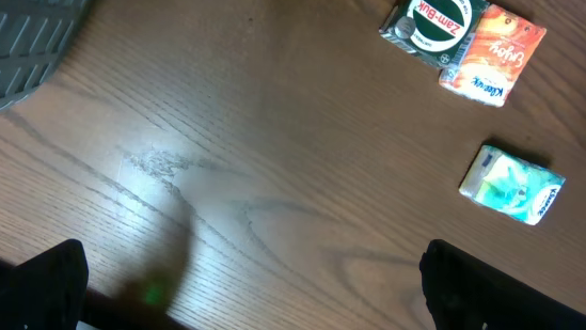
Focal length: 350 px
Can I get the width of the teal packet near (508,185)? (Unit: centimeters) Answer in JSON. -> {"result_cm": 5.2}
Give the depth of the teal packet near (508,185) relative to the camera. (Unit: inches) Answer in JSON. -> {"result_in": 12.5}
